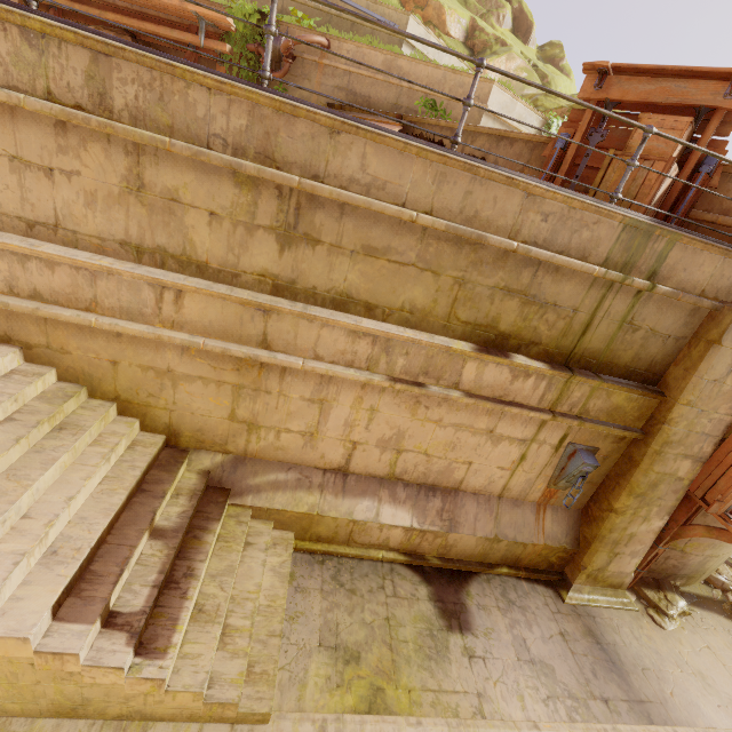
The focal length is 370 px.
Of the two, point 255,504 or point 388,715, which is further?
point 255,504

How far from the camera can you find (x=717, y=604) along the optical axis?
7.29m

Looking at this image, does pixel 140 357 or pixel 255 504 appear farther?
pixel 255 504

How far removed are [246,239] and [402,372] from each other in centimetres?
262

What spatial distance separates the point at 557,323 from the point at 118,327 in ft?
18.8

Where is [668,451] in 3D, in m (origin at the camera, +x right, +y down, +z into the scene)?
(4.67, 1.31, 5.64)

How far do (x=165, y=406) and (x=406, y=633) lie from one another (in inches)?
184

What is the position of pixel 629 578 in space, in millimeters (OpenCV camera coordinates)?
(4750, 3822, 6594)

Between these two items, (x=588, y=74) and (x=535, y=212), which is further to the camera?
(x=588, y=74)

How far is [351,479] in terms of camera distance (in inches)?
232

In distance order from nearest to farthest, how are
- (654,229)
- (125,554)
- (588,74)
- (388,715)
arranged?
(125,554) < (388,715) < (654,229) < (588,74)

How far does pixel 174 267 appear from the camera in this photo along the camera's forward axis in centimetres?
447

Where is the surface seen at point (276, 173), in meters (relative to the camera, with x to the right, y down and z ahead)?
(-0.98, -2.10, 3.98)

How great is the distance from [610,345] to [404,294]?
3.21 m

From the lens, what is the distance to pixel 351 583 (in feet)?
18.5

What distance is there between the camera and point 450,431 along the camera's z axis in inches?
223

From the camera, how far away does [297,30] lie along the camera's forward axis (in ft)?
30.2

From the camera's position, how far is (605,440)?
19.5 ft

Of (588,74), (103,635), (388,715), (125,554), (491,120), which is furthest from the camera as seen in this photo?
(491,120)

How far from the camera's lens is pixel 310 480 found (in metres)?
5.75

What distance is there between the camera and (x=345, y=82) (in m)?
9.45

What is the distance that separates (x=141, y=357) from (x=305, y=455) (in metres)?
2.66

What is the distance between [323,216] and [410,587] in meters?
5.65
